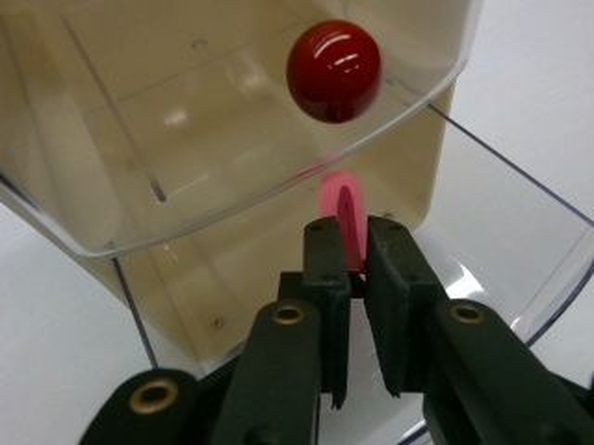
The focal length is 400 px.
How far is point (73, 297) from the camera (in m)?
0.209
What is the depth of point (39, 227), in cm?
8.3
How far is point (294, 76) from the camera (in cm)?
6.9
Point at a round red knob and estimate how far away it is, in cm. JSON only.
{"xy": [335, 65], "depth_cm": 6.7}
